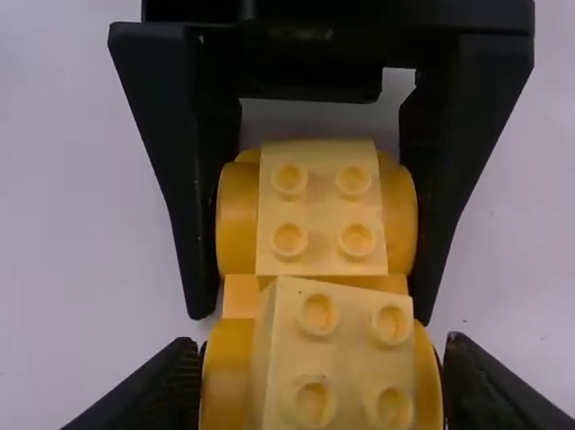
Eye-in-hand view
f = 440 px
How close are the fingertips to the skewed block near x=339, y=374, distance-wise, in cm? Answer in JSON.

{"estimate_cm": 0.7}

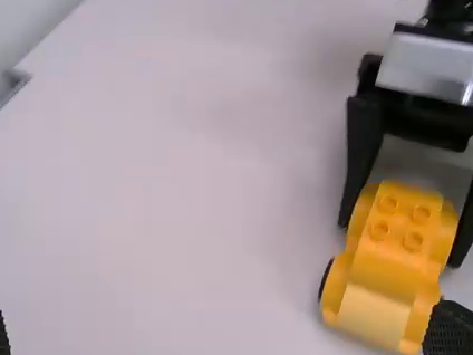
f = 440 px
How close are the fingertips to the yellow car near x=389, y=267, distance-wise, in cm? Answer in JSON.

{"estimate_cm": 15.2}

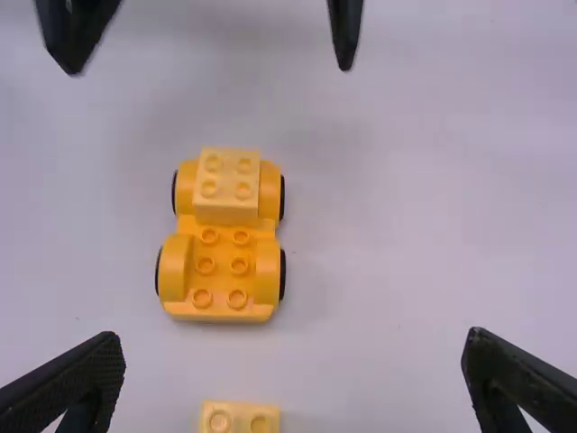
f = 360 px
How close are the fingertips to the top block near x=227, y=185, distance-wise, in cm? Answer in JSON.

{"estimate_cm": 9.9}

